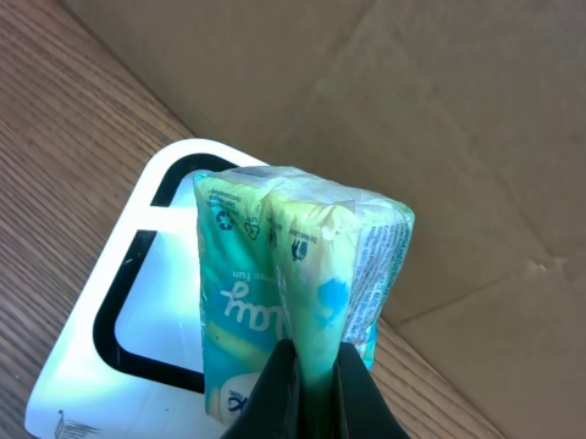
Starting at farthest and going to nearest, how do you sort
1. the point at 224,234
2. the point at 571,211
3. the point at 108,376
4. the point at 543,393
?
the point at 543,393 > the point at 571,211 > the point at 108,376 > the point at 224,234

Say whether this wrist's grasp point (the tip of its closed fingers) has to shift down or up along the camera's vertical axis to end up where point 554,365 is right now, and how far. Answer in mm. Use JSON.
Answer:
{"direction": "down", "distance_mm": 51}

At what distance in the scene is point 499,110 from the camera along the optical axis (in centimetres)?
16.3

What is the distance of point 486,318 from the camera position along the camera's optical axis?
230mm

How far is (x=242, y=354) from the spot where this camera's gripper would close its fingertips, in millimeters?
25

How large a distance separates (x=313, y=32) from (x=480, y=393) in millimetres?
259

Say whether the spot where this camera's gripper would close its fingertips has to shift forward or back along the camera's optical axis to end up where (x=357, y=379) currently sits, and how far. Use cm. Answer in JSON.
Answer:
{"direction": "back", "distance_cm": 2.3}

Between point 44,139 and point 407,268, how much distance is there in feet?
0.74

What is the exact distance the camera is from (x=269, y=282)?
0.325 ft

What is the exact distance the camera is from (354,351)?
84 mm

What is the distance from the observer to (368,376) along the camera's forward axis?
7.3cm

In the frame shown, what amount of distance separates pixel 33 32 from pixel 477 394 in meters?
0.38

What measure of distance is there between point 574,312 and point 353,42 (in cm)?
17.8

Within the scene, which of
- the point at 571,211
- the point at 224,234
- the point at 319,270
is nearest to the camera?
the point at 319,270

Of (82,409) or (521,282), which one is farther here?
(521,282)

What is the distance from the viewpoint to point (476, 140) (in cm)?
17.6

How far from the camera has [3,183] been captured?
0.21 meters

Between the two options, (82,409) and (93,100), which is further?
(93,100)

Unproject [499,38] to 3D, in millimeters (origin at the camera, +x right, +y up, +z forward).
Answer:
(82, 72, 148)

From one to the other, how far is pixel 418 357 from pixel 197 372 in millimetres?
177

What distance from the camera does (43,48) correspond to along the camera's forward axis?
26.0cm

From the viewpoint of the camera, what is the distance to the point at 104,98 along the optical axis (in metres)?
0.26

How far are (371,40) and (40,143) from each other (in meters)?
0.19

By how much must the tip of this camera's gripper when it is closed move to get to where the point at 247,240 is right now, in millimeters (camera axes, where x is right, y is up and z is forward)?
(-19, 29, 4)

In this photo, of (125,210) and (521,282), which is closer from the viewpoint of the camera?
(125,210)

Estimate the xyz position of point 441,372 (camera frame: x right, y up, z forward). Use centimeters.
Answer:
(10.5, -10.8, 27.1)

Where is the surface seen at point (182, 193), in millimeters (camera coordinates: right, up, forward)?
(-42, 10, 157)
